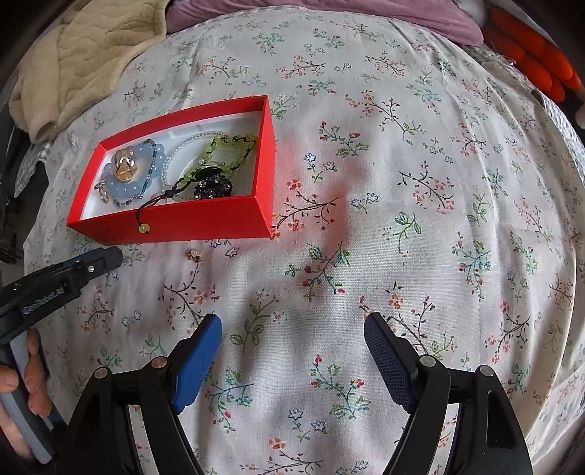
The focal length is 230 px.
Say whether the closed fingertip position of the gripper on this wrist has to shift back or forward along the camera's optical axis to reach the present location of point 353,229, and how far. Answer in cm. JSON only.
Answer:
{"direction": "forward", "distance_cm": 2.1}

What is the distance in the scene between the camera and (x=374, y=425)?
0.382 ft

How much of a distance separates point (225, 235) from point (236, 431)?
14.4 centimetres

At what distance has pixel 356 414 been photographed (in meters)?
0.12

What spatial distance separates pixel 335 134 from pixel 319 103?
0.150ft

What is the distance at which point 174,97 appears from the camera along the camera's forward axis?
0.21 metres

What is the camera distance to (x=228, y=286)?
0.15 metres

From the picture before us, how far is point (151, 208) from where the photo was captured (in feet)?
0.37

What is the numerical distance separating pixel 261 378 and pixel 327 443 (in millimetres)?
68

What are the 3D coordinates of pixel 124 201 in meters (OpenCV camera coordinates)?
(-0.134, -0.044, 0.139)

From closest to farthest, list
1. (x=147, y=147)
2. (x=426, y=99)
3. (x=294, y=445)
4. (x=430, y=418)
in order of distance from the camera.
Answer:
1. (x=430, y=418)
2. (x=294, y=445)
3. (x=147, y=147)
4. (x=426, y=99)

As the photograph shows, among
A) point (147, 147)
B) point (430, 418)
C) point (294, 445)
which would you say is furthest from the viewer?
point (147, 147)

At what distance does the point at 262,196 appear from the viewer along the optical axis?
126mm

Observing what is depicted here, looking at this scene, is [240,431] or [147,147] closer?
[240,431]

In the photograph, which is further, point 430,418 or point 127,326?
point 127,326

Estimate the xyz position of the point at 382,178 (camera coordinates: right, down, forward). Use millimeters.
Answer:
(71, -63, 163)

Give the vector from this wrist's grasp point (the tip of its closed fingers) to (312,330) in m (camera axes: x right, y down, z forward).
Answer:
(0.011, 0.010, 0.009)

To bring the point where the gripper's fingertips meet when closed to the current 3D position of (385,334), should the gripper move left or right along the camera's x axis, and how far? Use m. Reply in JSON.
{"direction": "right", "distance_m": 0.039}

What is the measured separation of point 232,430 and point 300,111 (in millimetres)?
280

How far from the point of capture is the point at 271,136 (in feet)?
0.50

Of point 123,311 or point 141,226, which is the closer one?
point 141,226

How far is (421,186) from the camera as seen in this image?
16.1 centimetres

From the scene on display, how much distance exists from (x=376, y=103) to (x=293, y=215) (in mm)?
152

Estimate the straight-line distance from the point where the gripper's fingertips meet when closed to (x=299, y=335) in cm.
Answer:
1.7

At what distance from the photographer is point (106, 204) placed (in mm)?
142

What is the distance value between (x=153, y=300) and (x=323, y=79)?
28.3cm

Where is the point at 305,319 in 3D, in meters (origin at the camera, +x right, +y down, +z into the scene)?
(0.008, 0.039, 0.140)
